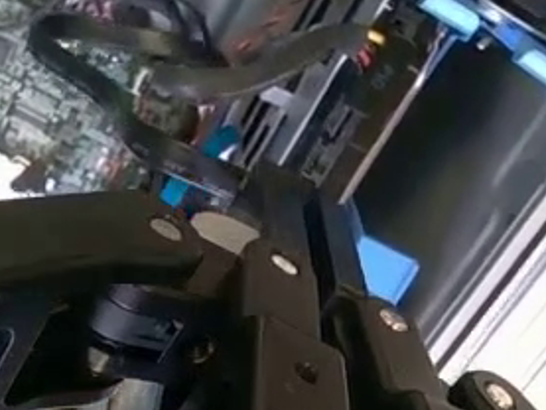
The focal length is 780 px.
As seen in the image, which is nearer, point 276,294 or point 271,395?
point 271,395

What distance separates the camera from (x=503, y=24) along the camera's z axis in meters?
0.231

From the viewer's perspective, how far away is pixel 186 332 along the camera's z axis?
11.2cm

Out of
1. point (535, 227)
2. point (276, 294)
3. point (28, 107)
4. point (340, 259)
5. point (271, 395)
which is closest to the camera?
point (271, 395)

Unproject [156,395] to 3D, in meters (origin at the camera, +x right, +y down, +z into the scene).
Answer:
(-0.017, 0.028, 0.114)

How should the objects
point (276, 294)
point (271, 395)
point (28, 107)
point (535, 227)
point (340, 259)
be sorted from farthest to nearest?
point (28, 107)
point (535, 227)
point (340, 259)
point (276, 294)
point (271, 395)

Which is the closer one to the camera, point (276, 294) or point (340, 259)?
point (276, 294)

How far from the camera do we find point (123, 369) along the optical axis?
0.108 meters

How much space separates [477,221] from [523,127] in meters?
0.036

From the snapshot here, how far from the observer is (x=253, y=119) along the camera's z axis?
289mm

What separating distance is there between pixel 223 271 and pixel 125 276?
0.021 meters

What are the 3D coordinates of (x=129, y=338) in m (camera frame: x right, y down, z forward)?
(-0.020, 0.019, 0.108)

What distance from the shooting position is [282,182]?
0.521 feet

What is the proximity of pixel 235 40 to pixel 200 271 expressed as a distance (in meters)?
0.249

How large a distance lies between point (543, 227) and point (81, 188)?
0.733 ft

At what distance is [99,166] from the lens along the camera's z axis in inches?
14.49

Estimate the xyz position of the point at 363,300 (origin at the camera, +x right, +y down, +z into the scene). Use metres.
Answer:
(0.015, 0.016, 0.133)

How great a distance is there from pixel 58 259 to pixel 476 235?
7.27 inches

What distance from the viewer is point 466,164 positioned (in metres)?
0.285

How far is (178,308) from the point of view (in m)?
0.111

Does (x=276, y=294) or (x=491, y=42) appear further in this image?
(x=491, y=42)

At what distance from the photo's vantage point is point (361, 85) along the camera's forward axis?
0.224m
